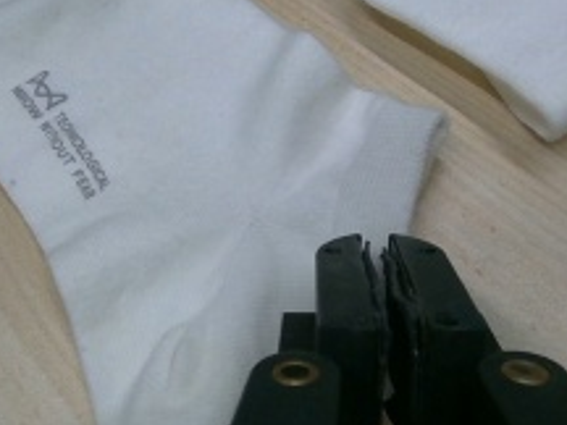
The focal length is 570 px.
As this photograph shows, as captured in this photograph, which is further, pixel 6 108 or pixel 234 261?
pixel 6 108

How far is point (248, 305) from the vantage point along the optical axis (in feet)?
0.320

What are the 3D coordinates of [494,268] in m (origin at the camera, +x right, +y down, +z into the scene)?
(0.044, 0.012, 0.116)

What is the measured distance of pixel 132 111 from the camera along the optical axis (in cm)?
14.9

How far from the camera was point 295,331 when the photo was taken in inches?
3.20

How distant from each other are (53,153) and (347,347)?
0.105m

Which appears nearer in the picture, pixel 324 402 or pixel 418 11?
pixel 324 402

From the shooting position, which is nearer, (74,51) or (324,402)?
(324,402)

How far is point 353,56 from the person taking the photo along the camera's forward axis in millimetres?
150

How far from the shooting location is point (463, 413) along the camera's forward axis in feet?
0.227

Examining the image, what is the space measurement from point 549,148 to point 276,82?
66 mm

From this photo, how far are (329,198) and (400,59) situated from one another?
0.186ft

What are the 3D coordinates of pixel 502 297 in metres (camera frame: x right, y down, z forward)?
(0.045, 0.017, 0.113)

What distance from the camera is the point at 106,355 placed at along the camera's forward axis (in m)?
0.120

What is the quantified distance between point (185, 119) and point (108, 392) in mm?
67

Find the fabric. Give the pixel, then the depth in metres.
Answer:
(164, 195), 0.135 metres

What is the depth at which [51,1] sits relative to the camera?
17.1 cm

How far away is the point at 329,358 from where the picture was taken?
0.071 meters
